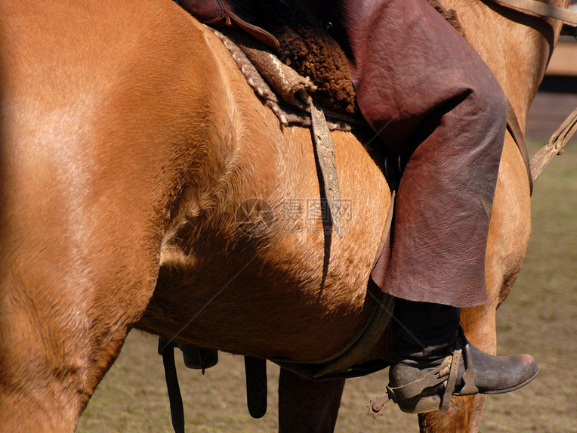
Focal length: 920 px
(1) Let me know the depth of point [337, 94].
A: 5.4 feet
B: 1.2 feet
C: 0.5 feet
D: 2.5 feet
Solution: A: 5.4 feet
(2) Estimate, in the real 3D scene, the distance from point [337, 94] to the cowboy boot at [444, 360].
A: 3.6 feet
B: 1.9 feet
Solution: B: 1.9 feet
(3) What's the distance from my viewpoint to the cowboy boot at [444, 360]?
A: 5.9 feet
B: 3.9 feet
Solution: A: 5.9 feet
